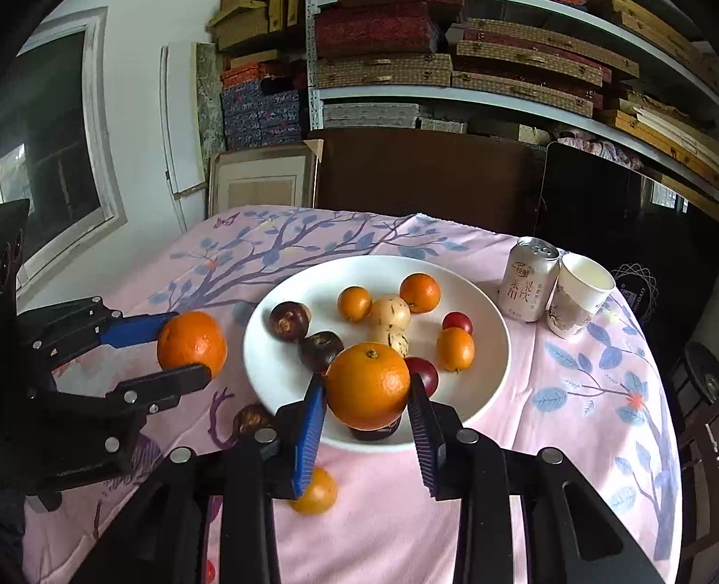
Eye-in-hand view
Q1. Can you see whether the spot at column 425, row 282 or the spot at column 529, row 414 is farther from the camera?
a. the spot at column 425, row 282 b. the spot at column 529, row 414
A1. a.

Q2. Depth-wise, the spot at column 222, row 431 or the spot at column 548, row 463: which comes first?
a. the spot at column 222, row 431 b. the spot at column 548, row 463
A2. b.

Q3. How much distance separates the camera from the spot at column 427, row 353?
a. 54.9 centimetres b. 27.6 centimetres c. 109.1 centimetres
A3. b.

